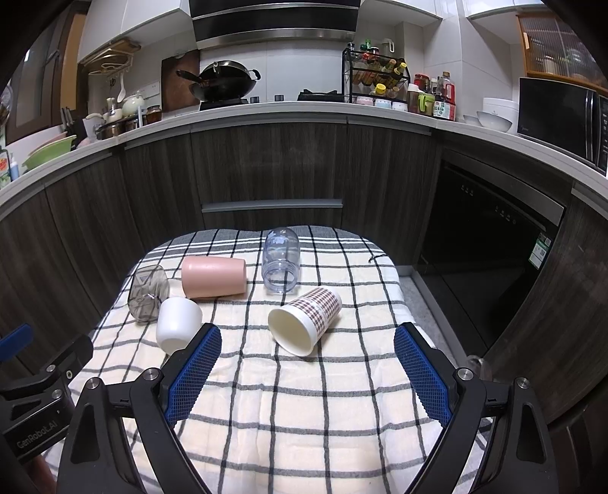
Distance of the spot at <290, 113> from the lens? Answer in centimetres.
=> The spot at <290, 113> lies at roughly 70.4 cm from the camera.
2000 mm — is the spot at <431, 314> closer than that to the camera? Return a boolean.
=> True
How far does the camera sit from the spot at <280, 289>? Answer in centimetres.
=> Relative to the camera, the spot at <280, 289> sits at a depth of 40.6 cm.
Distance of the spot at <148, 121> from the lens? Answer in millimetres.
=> Along the camera's viewing axis, the spot at <148, 121> is 946 mm out.
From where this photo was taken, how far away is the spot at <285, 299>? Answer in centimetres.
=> The camera is separated from the spot at <285, 299> by 38.6 cm.
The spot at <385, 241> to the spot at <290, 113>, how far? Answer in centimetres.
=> distance from the spot at <385, 241> to the spot at <290, 113> is roughly 68.1 cm
